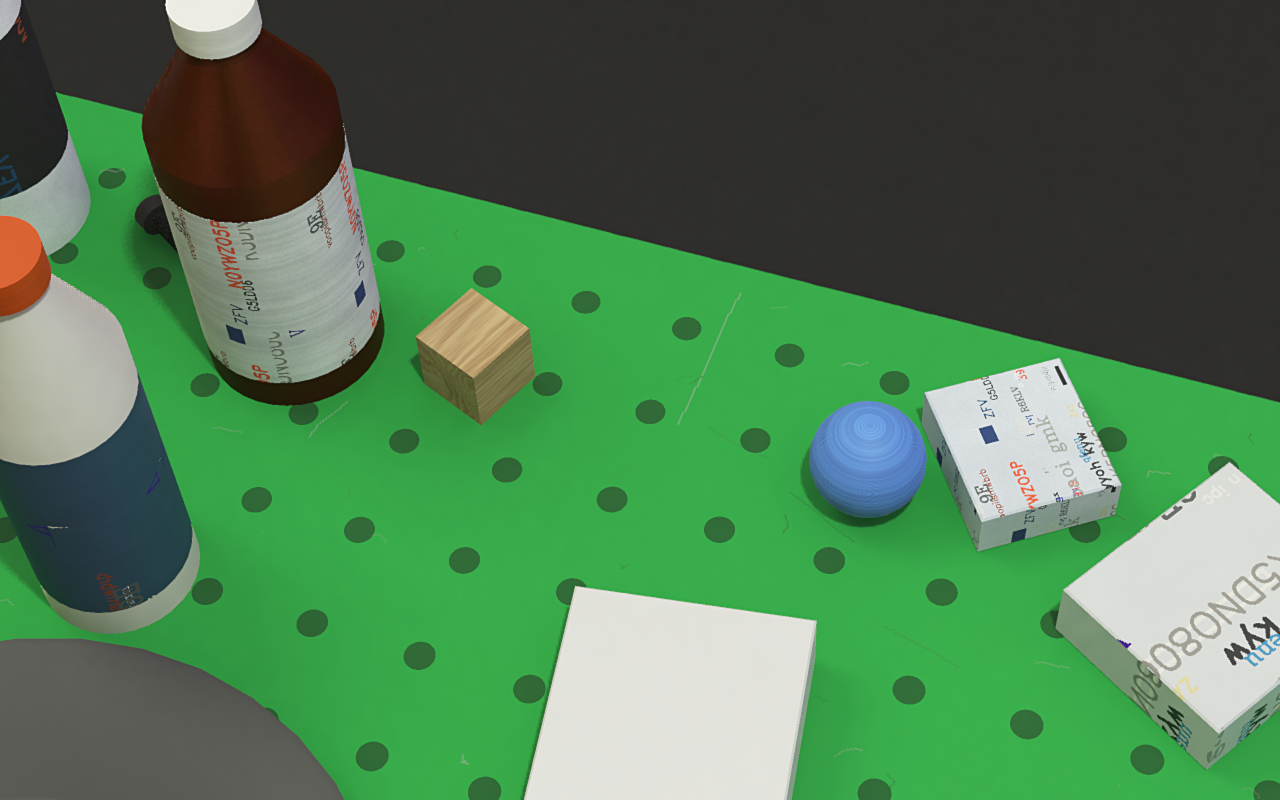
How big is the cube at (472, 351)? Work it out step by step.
True span ≈ 4.2 cm
Endpoints: (440, 315), (512, 396)
Span in the image = sqrt((512 - 440)^2 + (396 - 315)^2) = 108 px
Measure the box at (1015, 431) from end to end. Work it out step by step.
True span ≈ 6.4 cm
Endpoints: (1000, 373), (1042, 533)
Span in the image = sqrt((1042 - 1000)^2 + (533 - 373)^2) = 165 px
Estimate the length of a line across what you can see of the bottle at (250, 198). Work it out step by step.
True span ≈ 6.7 cm
Endpoints: (167, 217), (353, 176)
Span in the image = sqrt((353 - 167)^2 + (217 - 176)^2) = 190 px
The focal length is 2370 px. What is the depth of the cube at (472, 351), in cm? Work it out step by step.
Depth = focal length * true span / span in the image = 2370 * 4.2 / 108 = 92.2 cm
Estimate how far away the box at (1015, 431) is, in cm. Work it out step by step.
Depth = focal length * true span / span in the image = 2370 * 6.4 / 165 = 91.9 cm
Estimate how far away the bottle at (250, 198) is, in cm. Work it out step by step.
Depth = focal length * true span / span in the image = 2370 * 6.7 / 190 = 83.6 cm
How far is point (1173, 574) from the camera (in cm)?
82.6
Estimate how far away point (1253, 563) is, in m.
0.827
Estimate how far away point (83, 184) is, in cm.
97.4
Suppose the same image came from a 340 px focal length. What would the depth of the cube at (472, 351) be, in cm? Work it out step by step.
Depth = focal length * true span / span in the image = 340 * 4.2 / 108 = 13.2 cm
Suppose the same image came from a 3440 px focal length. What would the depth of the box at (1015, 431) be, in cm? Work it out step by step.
Depth = focal length * true span / span in the image = 3440 * 6.4 / 165 = 133.4 cm
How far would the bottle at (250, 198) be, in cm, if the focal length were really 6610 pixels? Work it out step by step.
Depth = focal length * true span / span in the image = 6610 * 6.7 / 190 = 233.1 cm
